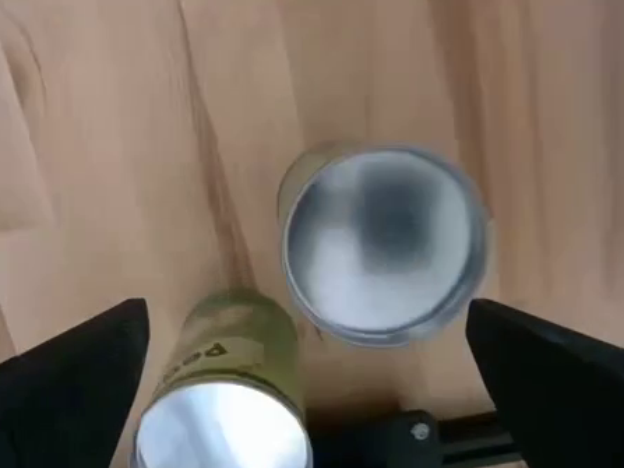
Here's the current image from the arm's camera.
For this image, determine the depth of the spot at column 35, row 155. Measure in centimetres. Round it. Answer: 22 centimetres
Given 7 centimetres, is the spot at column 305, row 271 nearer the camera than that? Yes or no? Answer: no
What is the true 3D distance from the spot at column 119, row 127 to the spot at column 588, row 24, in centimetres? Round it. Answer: 24 centimetres
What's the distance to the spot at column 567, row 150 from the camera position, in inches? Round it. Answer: 10 inches
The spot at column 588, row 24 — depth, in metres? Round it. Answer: 0.24 metres
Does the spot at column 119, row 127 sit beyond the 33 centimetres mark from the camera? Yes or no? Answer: no
